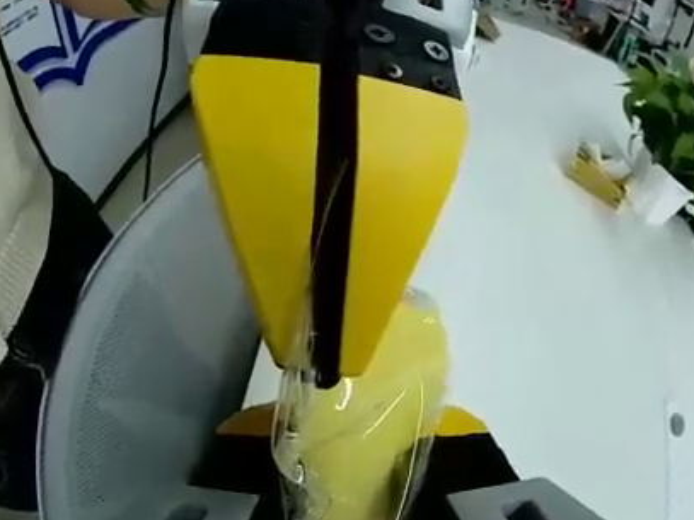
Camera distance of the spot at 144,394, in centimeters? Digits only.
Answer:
28.2
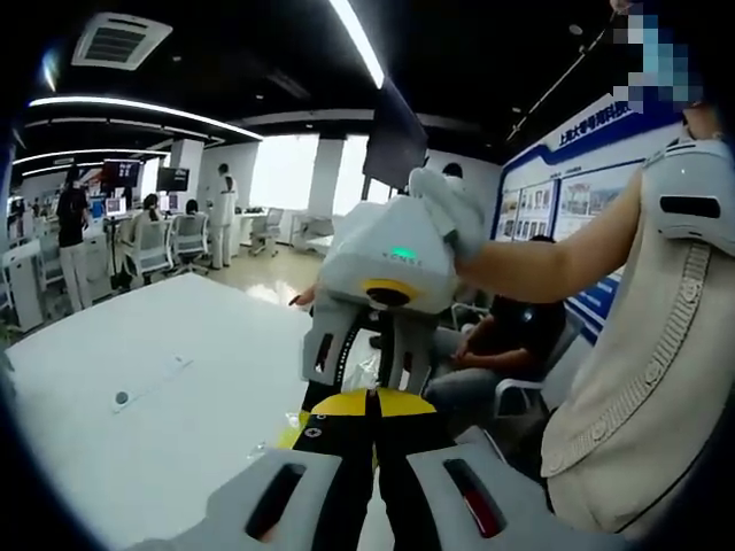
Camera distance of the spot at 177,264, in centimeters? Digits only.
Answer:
260.0
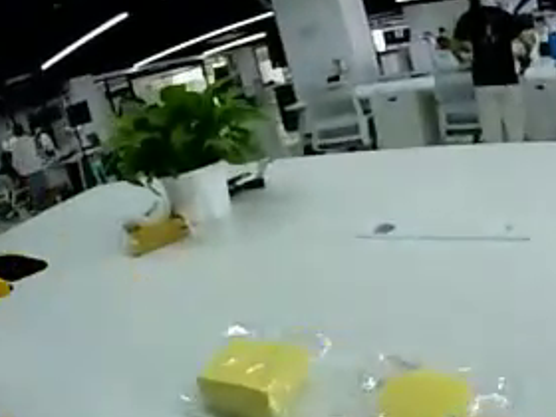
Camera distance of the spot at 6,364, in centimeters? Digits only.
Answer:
52.2
